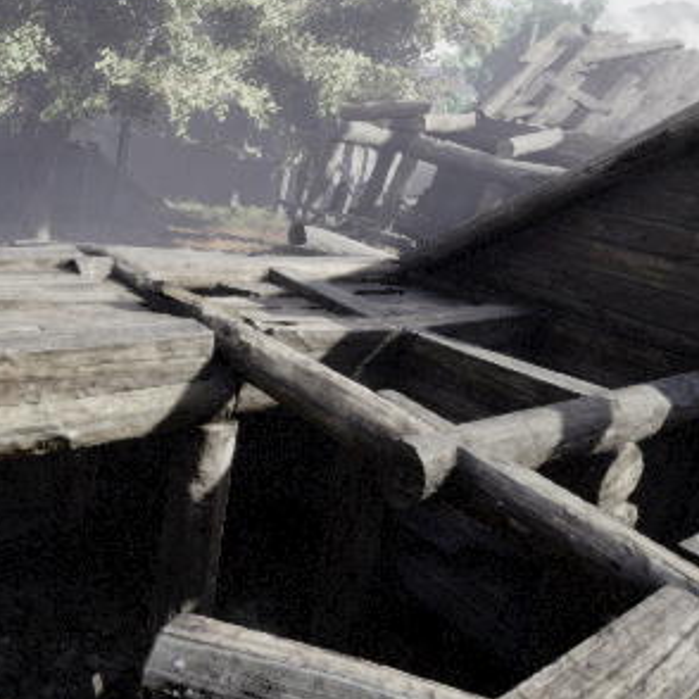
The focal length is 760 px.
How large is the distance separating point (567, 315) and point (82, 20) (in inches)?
612

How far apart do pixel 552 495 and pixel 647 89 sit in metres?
17.0

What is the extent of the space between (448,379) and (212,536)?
2.56 m

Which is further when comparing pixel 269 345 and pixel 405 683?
pixel 269 345

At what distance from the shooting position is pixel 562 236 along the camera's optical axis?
923cm

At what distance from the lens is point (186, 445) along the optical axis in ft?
21.4

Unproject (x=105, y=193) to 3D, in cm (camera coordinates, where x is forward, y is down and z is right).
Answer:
(3003, -649, -1007)

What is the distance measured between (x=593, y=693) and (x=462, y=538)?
6779 millimetres

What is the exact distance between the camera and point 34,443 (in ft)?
17.3

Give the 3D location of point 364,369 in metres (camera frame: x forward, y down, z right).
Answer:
(7.49, 0.16, 0.12)

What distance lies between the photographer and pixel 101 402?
5557mm

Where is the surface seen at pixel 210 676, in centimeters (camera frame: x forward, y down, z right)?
(229, 93, -41)

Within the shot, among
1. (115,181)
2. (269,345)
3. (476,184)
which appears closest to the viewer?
(269,345)

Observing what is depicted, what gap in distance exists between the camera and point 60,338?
17.5ft

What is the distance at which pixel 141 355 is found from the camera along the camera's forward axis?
568 cm

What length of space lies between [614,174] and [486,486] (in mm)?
5149

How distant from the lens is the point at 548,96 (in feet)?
62.9

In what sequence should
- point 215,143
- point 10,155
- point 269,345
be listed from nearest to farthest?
point 269,345
point 10,155
point 215,143

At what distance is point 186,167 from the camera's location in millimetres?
37407

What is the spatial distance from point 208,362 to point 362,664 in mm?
4072

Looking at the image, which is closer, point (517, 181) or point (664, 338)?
point (664, 338)

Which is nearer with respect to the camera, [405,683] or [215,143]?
[405,683]

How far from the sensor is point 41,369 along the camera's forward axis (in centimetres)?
513
